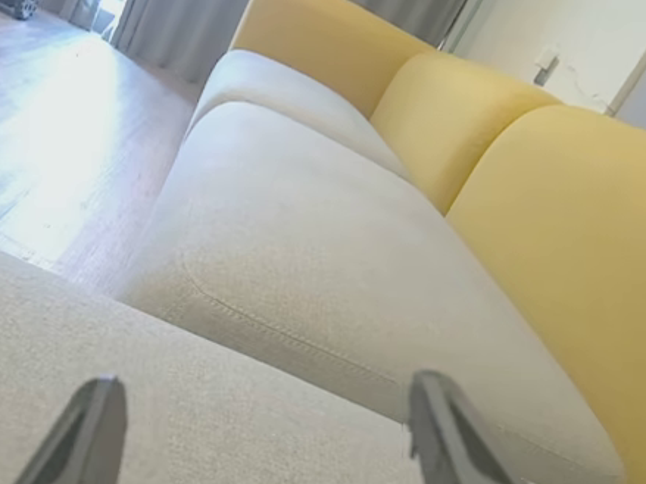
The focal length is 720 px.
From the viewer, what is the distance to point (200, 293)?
646 mm

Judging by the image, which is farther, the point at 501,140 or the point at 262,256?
the point at 501,140

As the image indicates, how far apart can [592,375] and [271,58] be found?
223.3cm

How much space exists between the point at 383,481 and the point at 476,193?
1.31m

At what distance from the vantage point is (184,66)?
3699 mm

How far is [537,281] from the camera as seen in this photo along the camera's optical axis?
3.999 feet

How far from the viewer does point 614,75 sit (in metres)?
2.01

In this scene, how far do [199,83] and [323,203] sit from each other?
2.83 m

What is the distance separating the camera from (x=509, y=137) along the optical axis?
164.2cm

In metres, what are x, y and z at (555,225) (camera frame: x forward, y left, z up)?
(1.268, -0.391, 0.024)

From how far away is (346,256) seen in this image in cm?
83.0

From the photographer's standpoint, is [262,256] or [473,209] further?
[473,209]

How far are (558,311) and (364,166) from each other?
542 mm

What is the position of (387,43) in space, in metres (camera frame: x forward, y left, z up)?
(2.861, -0.237, 0.741)

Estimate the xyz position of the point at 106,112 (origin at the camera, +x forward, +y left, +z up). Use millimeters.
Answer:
(2396, 716, 425)

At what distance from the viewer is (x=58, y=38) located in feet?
10.02

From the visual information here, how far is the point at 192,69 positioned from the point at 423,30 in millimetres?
1166

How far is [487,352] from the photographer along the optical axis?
791mm

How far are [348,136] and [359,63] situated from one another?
3.330ft

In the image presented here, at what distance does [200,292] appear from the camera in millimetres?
648
